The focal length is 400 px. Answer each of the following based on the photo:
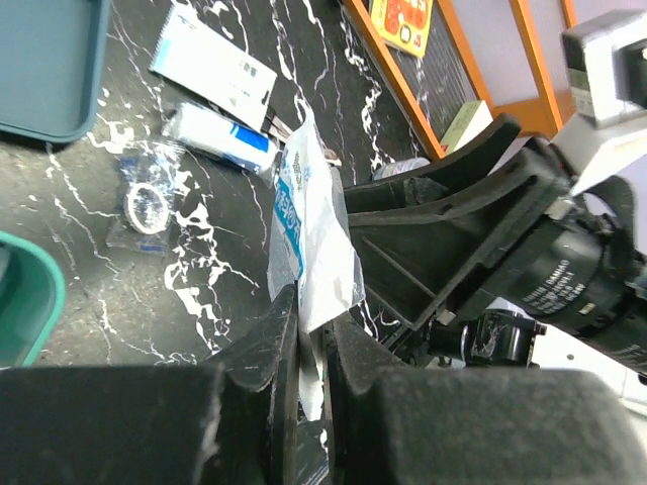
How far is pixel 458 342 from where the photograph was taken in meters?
0.52

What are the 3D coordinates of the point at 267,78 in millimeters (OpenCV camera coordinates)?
(-44, -152, 359)

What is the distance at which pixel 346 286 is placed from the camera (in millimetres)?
113

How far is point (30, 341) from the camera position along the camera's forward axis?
162 millimetres

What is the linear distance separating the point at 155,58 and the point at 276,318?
27.5 centimetres

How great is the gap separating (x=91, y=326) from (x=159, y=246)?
74 mm

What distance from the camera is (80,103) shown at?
0.874 feet

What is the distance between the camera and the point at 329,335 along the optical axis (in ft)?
0.32

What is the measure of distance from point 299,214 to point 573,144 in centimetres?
13.5

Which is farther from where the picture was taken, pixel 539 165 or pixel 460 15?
pixel 460 15

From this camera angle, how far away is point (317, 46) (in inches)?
16.29

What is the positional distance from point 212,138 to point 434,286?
20.4 centimetres

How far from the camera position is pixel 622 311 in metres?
0.19

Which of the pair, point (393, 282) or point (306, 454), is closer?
point (393, 282)

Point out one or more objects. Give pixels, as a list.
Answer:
- clear sachet [304, 226]

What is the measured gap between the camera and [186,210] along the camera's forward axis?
0.32 metres

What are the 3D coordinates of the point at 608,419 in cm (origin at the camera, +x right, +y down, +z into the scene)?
(2.4, 1.4, 3.2)

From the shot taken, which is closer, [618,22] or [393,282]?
[618,22]
